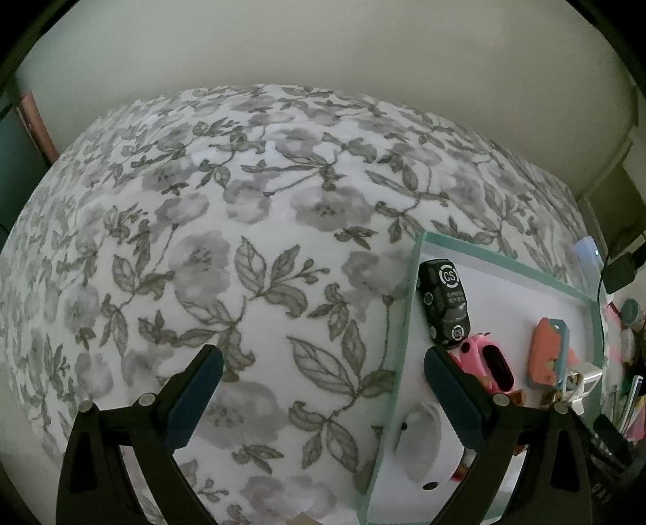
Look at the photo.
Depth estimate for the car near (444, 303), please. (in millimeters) roughly 161 millimetres
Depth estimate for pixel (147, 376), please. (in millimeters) roughly 152 millimetres
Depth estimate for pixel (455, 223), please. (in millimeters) roughly 226 millimetres
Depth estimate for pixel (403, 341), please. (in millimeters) roughly 160 millimetres
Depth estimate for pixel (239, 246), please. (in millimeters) roughly 204 millimetres
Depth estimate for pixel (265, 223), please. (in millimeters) roughly 215 millimetres
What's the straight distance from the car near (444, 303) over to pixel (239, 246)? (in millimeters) roughly 170 millimetres
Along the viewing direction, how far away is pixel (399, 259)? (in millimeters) roughly 206 millimetres
